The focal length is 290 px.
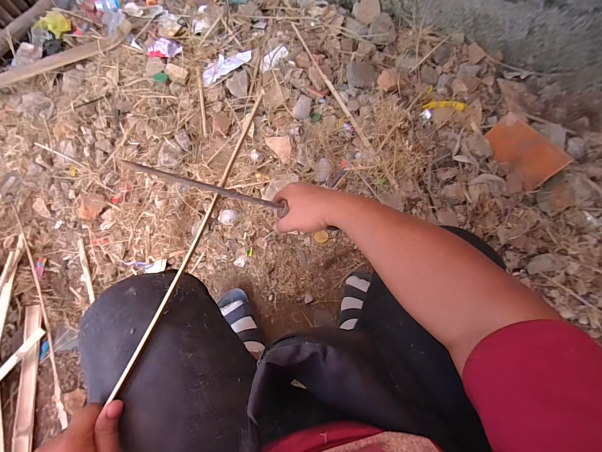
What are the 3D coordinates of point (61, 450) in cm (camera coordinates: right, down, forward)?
(-23.4, 22.0, 28.0)

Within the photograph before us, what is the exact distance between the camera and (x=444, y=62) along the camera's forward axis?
0.95 m

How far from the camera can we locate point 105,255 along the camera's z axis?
2.577 feet

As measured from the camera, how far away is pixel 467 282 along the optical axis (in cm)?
27.1

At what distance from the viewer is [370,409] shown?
1.016ft

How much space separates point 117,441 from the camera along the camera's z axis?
1.019 feet

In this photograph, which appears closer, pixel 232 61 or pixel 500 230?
pixel 500 230

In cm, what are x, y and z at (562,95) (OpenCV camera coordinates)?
(84.7, -42.1, 92.7)

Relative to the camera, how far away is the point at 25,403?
0.70 metres

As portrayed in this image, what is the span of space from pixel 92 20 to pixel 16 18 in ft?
0.78

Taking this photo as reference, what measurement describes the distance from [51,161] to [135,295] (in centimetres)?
78.5

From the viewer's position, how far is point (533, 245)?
0.79 metres

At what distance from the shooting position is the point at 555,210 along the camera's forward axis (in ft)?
2.55

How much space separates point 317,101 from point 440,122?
14.90 inches

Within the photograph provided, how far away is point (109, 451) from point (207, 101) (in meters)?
0.87

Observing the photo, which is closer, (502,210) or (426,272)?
(426,272)

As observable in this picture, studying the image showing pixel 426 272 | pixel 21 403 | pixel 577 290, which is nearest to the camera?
pixel 426 272

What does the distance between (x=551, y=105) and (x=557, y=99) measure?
0.04m

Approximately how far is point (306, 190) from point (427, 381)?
0.934ft

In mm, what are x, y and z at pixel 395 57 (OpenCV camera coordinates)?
(325, -577, 985)

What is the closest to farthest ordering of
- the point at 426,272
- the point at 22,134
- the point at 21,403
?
the point at 426,272 < the point at 21,403 < the point at 22,134

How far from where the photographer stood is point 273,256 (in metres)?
0.79

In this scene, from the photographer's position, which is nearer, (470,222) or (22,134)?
(470,222)
